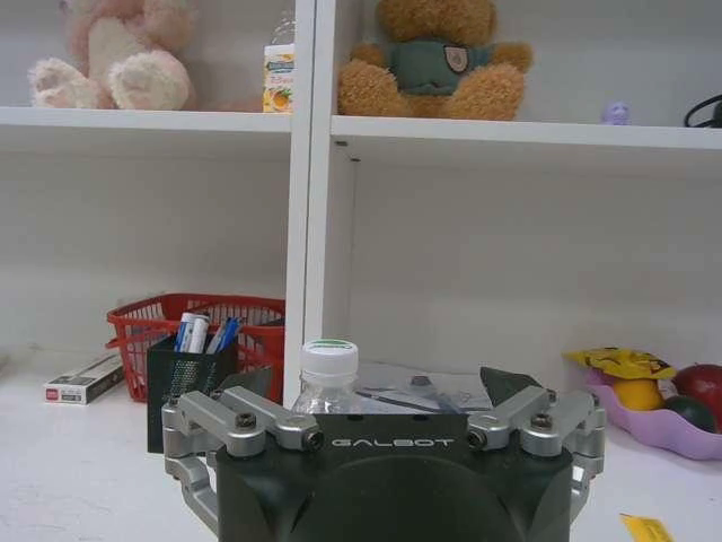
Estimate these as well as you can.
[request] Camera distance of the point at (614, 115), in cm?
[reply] 47.0 cm
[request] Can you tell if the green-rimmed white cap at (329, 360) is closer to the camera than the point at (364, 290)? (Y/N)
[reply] Y
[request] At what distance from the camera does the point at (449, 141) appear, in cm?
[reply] 42.7 cm
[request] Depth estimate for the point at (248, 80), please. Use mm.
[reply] 658 mm
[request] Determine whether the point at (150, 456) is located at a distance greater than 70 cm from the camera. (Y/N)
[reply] N
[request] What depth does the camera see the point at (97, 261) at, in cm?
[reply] 71.8 cm
